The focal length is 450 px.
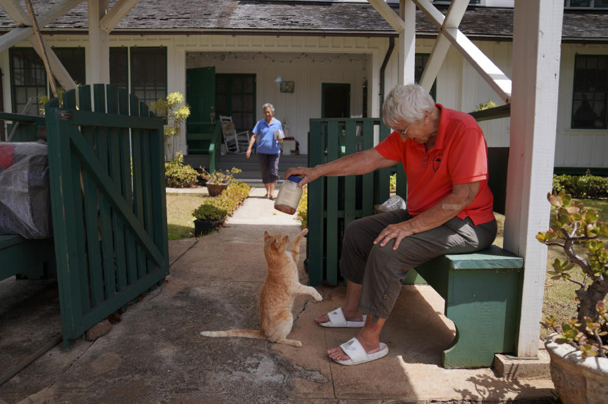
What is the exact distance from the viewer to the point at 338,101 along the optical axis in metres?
16.5

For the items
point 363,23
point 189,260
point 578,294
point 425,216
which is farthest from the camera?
point 363,23

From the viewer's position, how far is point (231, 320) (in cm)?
328

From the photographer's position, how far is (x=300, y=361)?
2.72 m

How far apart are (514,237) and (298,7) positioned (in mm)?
11724

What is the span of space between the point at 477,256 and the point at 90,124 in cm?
255

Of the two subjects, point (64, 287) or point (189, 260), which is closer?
point (64, 287)

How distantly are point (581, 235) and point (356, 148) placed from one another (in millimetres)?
2073

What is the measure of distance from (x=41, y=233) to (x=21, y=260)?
8.4 inches

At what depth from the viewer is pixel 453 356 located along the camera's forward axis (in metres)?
2.62

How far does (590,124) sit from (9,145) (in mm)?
13757

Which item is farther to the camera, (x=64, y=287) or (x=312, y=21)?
(x=312, y=21)

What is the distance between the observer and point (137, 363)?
266cm

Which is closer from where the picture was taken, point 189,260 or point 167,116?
point 189,260

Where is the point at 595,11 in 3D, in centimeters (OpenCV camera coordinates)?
(850, -557, 1305)

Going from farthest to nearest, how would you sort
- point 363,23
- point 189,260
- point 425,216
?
point 363,23, point 189,260, point 425,216

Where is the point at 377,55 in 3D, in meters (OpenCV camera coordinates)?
(2.03, -4.04, 12.28)

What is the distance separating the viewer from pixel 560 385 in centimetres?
209

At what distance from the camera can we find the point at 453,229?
263 cm

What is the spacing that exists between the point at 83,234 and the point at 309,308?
175 centimetres

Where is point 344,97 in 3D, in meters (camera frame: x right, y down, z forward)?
(1.50, -3.85, 16.36)

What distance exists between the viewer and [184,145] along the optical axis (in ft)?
41.8

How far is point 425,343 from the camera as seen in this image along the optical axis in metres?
2.96
